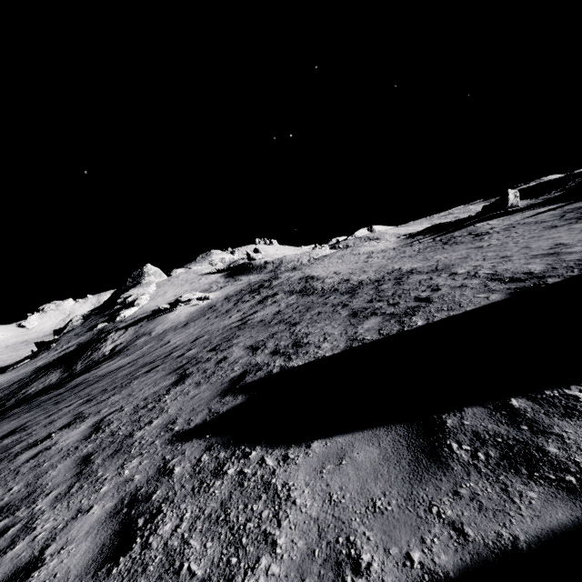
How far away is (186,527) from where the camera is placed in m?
2.62

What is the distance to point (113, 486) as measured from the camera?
3711 mm

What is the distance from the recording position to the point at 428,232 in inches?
1527

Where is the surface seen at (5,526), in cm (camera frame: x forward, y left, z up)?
(362, 355, -293)

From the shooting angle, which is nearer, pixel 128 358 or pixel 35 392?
pixel 128 358

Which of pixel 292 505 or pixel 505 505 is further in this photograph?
pixel 292 505

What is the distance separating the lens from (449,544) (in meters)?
1.77

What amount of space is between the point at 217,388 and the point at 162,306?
98.5ft

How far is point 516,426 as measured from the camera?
249 cm

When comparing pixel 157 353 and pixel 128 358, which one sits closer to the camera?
pixel 157 353

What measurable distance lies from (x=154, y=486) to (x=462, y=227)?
37.5 m

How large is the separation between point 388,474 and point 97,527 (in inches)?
120

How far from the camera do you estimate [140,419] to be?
5.82m

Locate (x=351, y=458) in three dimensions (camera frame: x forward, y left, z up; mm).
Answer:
(2766, -575, -1595)

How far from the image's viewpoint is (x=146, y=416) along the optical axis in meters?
5.91

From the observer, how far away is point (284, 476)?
2.85 meters

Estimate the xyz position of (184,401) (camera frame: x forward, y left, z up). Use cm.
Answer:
(602, 221, -229)

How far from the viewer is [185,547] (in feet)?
7.89

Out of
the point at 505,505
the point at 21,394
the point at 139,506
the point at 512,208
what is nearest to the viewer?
the point at 505,505

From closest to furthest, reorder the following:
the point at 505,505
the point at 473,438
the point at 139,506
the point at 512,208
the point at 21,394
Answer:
the point at 505,505 < the point at 473,438 < the point at 139,506 < the point at 21,394 < the point at 512,208

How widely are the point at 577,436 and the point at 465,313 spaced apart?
3.68 metres

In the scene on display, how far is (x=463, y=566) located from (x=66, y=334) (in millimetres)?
72633

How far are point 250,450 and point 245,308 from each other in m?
18.8
